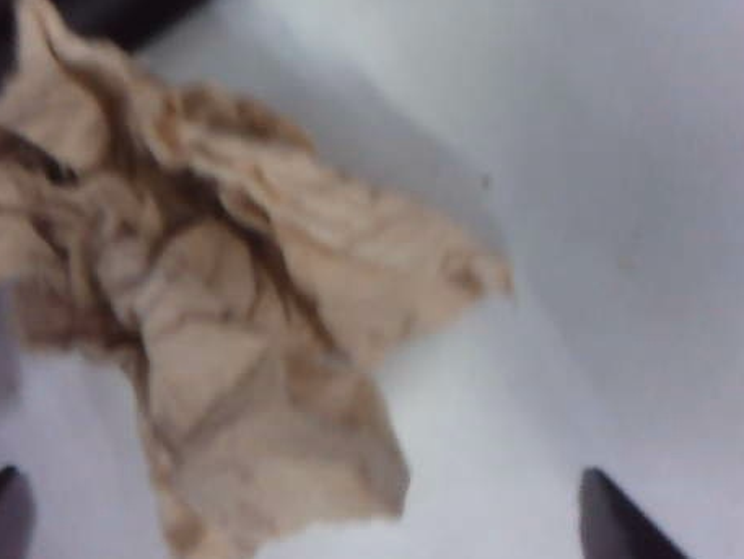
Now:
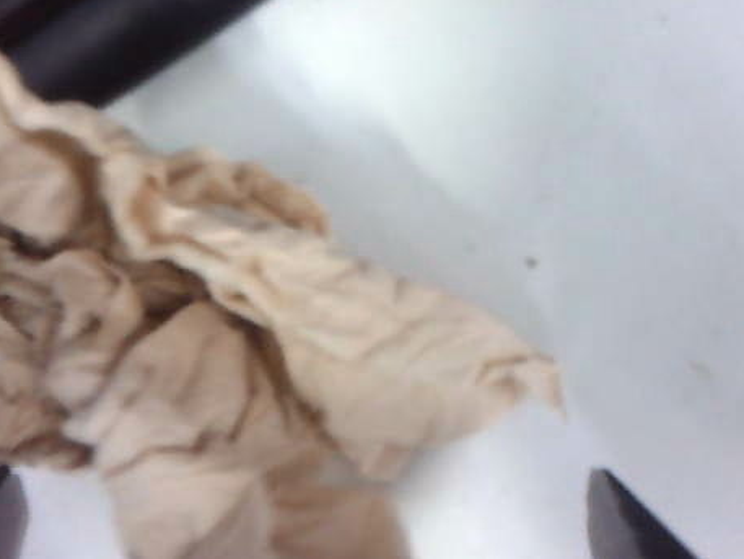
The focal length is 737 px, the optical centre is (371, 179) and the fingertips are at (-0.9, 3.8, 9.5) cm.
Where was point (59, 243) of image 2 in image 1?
[92, 170]
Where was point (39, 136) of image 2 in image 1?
[79, 72]
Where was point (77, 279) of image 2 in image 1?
[112, 192]
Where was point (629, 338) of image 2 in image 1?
[566, 240]
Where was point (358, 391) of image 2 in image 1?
[345, 282]
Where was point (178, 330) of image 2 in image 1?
[197, 235]
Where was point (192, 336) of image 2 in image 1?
[209, 240]
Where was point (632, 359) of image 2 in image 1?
[569, 257]
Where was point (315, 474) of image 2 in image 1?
[313, 358]
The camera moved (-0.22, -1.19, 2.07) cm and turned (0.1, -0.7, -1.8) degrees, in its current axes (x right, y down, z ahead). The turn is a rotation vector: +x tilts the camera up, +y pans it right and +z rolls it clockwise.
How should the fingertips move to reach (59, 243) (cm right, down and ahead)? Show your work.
In image 1: (92, 170)
Lens distortion: small
Without the rotation = (92, 170) rotated by (-0.1, 0.7, 1.8) degrees = (103, 163)
Parallax in y = 163 - 243 = -80 px
Pixels from centre = 163 - 179 = -16 px
Depth = (focal length × move down - pixels from centre × move ahead) / parallax = (737 × (-1.19) - (-16) × 2.07) / (-80) = (-877.03 - (-33.12)) / (-80) = -843.91 / (-80) = 10.5 cm
Right of the camera = (x - centre x) × depth / focal length = (59 - 371) × 10.5 / 737 = -4.4 cm
Down from the camera = (y - centre y) × depth / focal length = (243 - 179) × 10.5 / 737 = 0.9 cm
Offset = (right, down, depth) - fingertips = (-4.4, 0.9, 10.5) - (-0.9, 3.8, 9.5) = (-3.5, -2.9, 1.0) cm
Between the fingers? no
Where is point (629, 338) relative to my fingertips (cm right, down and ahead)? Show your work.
In image 1: (566, 240)
Lens distortion: small
Without the rotation = (566, 240) rotated by (-0.1, 0.7, 1.8) degrees = (574, 248)
Parallax in y = 248 - 338 = -90 px
Pixels from centre = 248 - 179 = 69 px
Depth = (focal length × move down - pixels from centre × move ahead) / parallax = (737 × (-1.19) - 69 × 2.07) / (-90) = (-877.03 - 142.83) / (-90) = -1019.86 / (-90) = 11.3 cm
Right of the camera = (x - centre x) × depth / focal length = (629 - 371) × 11.3 / 737 = 4.0 cm
Down from the camera = (y - centre y) × depth / focal length = (338 - 179) × 11.3 / 737 = 2.4 cm
Offset = (right, down, depth) - fingertips = (4.0, 2.4, 11.3) - (-0.9, 3.8, 9.5) = (4.9, -1.4, 1.8) cm
Between the fingers? no
